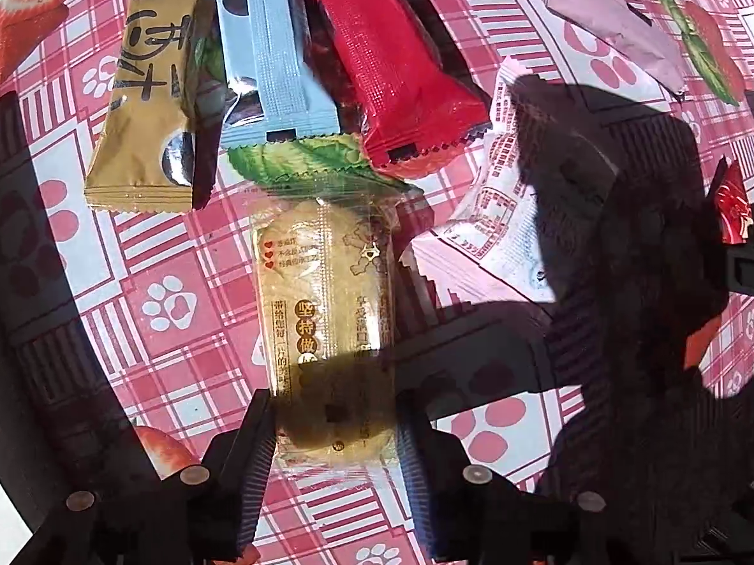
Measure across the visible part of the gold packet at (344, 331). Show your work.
Physical span: about 3.6 cm
Edges: (264, 338), (392, 328)
Apparent span = sqrt((392 - 264)^2 + (338 - 328)^2) = 128 px
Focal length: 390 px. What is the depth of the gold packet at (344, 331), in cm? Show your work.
Depth = focal length * physical span / apparent span = 390 * 3.6 / 128 = 11.0 cm
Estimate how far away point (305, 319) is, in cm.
10.8
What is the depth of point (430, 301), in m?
0.13
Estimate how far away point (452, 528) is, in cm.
6.3
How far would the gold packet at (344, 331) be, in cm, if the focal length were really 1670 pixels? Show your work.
Depth = focal length * physical span / apparent span = 1670 * 3.6 / 128 = 47.0 cm
